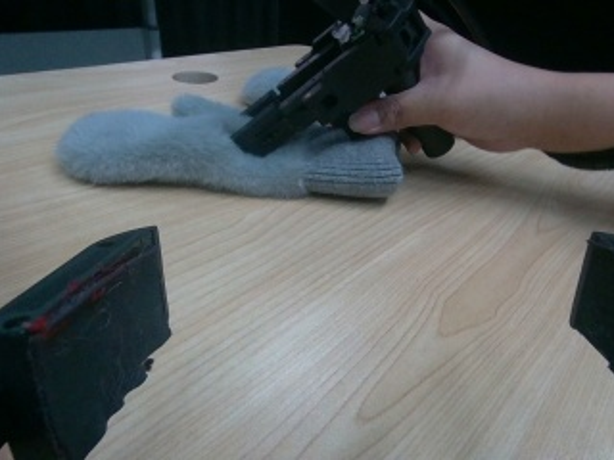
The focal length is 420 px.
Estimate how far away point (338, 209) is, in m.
0.270
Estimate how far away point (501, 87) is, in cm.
26.1
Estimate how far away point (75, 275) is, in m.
0.067
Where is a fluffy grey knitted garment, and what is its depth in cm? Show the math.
Pixel: (121, 148)
Endpoints: (65, 133), (398, 160)
Span in pixels = sqrt((398 - 65)^2 + (160 - 133)^2) = 334 px
Physical span ≈ 21.5 cm
Depth = focal length * physical span / span in pixels = 420 * 21.5 / 334 = 27.0 cm
